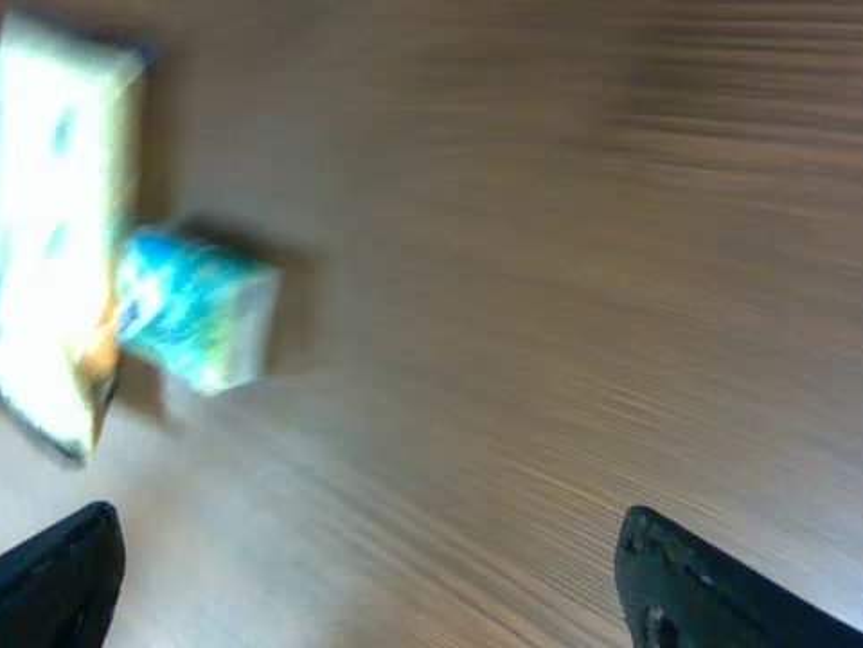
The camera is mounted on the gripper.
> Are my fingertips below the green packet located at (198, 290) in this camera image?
yep
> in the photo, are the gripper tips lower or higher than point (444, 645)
higher
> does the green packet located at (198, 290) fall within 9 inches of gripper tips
yep
